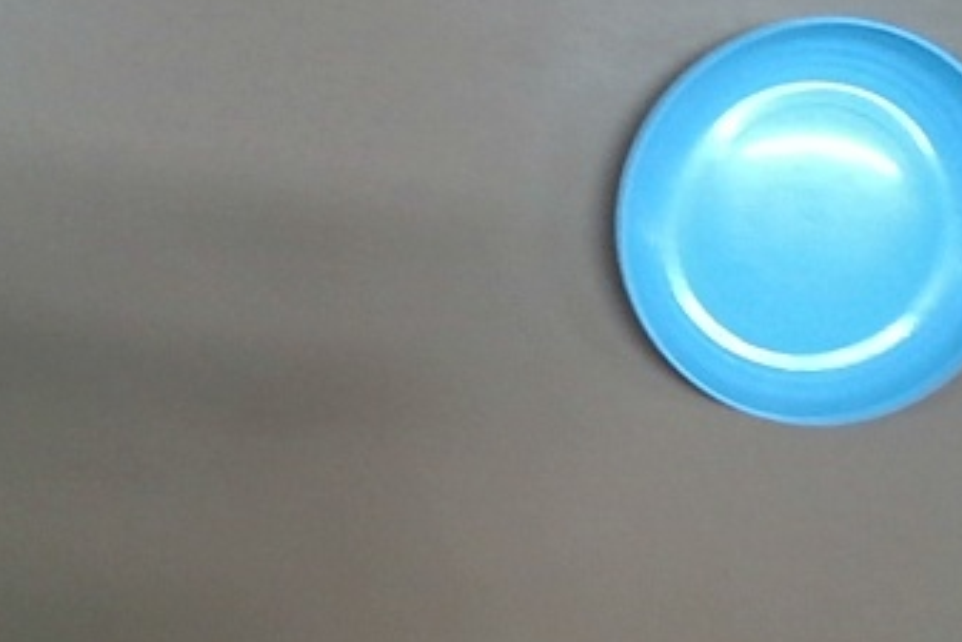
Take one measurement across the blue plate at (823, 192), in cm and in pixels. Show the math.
True size ≈ 19.5 cm
Edge pixels: (824, 21), (824, 423)
Apparent size = 423 − 21 = 402 px
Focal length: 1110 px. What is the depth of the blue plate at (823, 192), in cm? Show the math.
Depth = focal length × true size / apparent size = 1110 × 19.5 / 402 = 53.8 cm
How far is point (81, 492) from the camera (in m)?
0.59
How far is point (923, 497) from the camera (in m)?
0.57
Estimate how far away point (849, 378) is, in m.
0.55
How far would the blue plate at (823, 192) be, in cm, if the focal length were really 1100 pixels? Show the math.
Depth = focal length × true size / apparent size = 1100 × 19.5 / 402 = 53.4 cm
